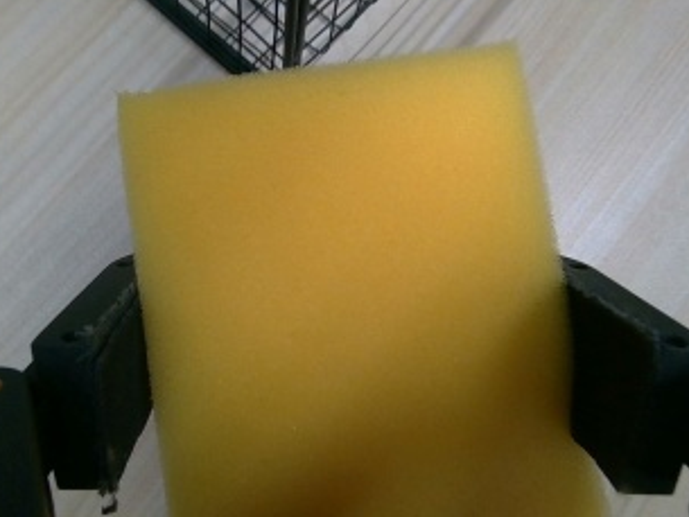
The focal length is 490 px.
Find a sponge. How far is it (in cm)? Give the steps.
Pixel: (349, 267)
Endpoints: (145, 331), (559, 277)
Size in the image = √((559 - 145)² + (331 - 277)²) = 418 px
Actual size ≈ 6.8 cm
Distance = focal length × actual size / size in the image = 490 × 6.8 / 418 = 8.0 cm
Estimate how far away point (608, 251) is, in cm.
16.7
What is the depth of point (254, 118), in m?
0.076
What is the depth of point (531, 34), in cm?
17.4
